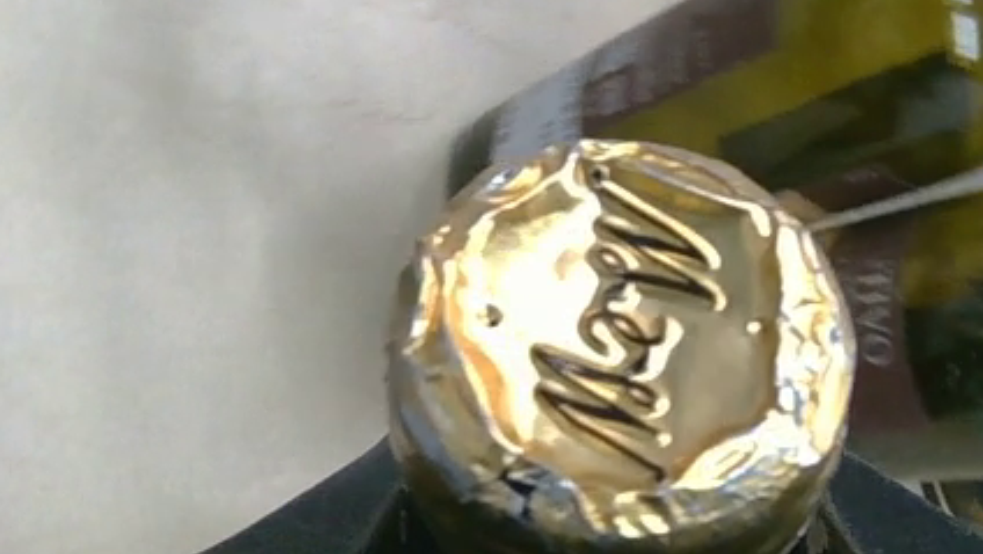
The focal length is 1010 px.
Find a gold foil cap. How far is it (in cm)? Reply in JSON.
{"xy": [620, 330], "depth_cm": 7.9}
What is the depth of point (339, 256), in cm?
33.5
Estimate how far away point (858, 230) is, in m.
0.260
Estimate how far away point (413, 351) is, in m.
0.079
